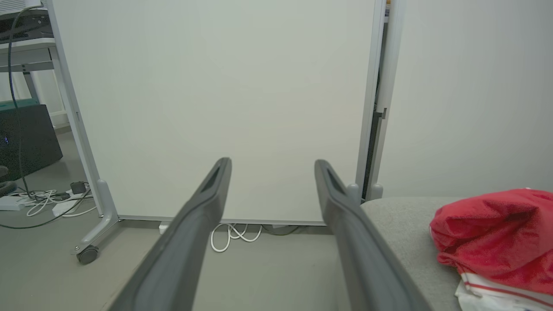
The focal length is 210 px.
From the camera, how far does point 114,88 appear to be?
2.241 feet

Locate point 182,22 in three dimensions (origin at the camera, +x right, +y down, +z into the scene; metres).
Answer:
(-0.265, -0.383, 0.601)

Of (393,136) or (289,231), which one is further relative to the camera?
(289,231)

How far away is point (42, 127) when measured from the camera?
158.7 cm

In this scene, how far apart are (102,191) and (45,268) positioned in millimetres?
319

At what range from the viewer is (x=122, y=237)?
0.85 metres

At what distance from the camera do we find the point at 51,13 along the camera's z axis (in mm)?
617

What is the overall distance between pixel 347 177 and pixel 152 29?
2.533ft

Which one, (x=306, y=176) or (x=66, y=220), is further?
(x=66, y=220)

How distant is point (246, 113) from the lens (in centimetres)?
68.0

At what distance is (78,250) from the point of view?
2.320 feet

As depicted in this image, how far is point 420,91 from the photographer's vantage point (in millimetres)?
613

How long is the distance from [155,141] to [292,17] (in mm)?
597

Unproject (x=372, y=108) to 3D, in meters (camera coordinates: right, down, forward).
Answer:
(0.300, -0.142, 0.646)

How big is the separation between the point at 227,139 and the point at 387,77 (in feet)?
1.74

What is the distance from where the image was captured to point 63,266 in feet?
2.34

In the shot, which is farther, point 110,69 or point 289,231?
point 289,231
